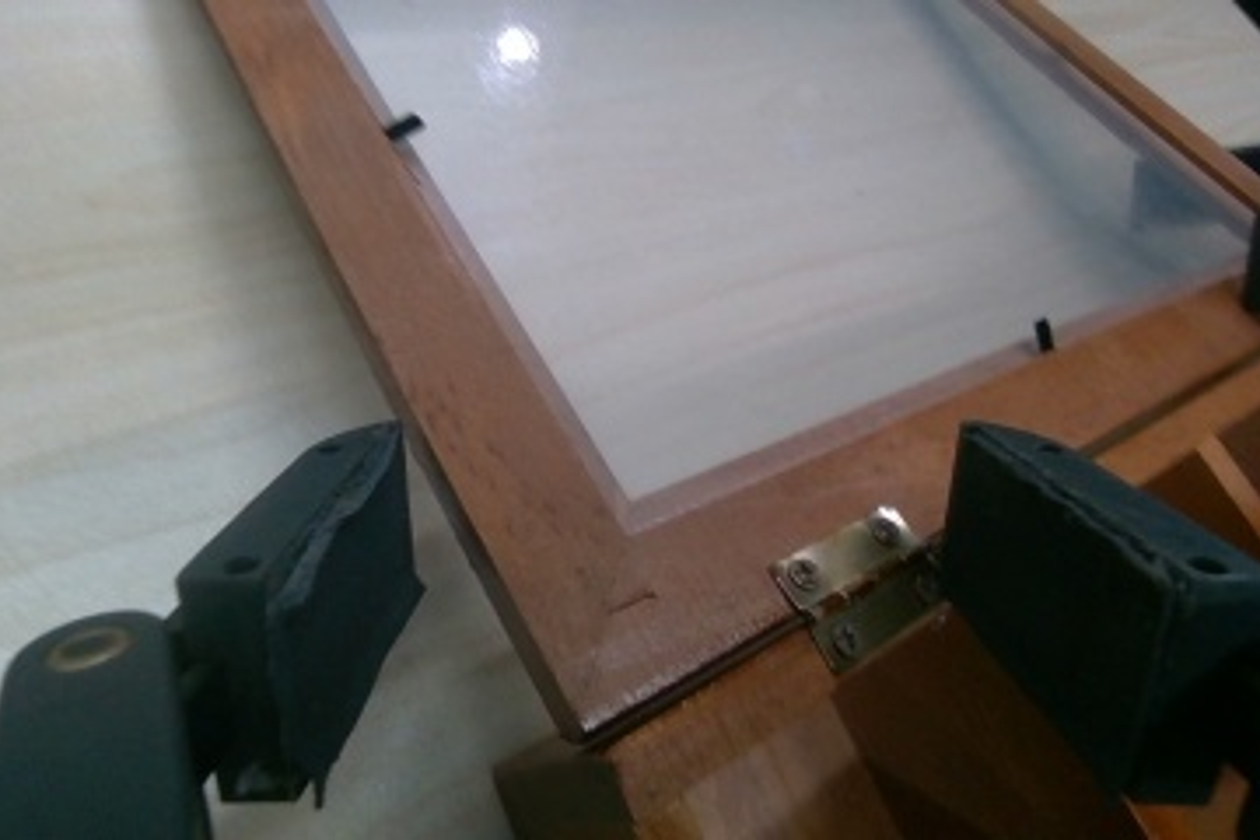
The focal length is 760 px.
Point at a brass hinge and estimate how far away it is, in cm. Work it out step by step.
Location: (855, 582)
Edges: (833, 535), (895, 633)
Span in the image = sqrt((895 - 833)^2 + (633 - 535)^2) = 116 px
Physical span ≈ 1.2 cm
Depth = focal length * physical span / span in the image = 760 * 1.2 / 116 = 7.9 cm
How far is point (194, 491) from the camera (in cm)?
12.2
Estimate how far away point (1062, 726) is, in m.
0.07
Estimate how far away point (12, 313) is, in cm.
12.4
